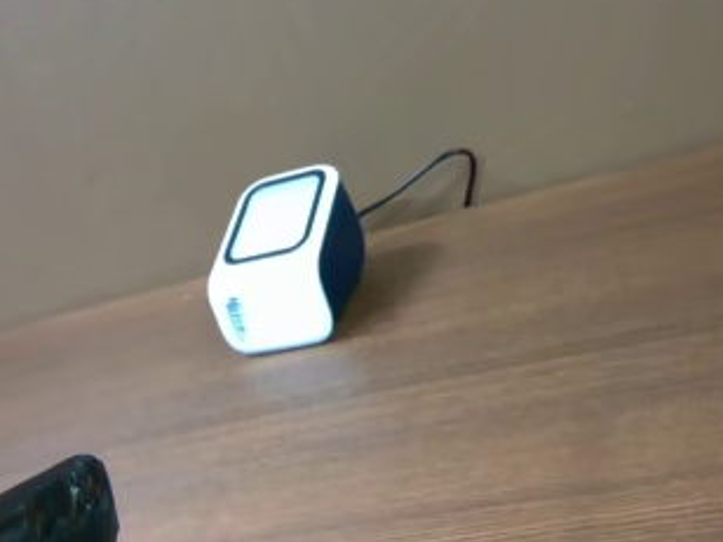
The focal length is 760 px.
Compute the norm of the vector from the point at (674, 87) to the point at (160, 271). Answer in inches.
19.5 inches.

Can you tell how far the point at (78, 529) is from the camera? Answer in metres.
0.096 metres.

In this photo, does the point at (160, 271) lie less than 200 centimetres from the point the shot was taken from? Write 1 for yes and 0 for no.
1

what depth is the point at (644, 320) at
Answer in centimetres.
41.7 centimetres.

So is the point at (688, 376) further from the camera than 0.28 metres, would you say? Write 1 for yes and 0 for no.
1

